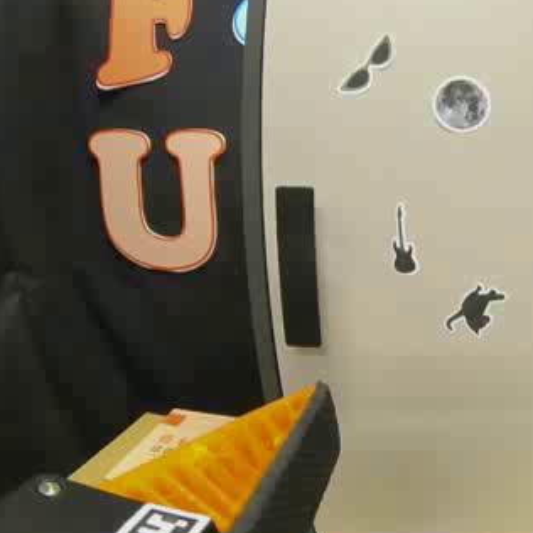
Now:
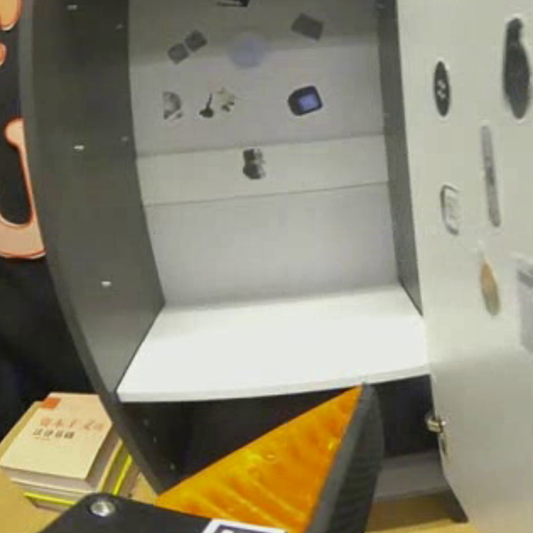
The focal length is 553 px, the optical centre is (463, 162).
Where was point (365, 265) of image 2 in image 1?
out of view
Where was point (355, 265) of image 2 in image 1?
hidden
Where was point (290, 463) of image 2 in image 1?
on the gripper
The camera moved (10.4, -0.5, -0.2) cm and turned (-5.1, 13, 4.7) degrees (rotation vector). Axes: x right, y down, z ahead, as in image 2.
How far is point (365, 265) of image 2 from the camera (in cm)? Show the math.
Match in image 1: out of view, so can't triangulate
Estimated depth ≈ 76.1 cm
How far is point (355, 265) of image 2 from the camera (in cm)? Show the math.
Match in image 1: hidden, so can't triangulate
Estimated depth ≈ 75.6 cm
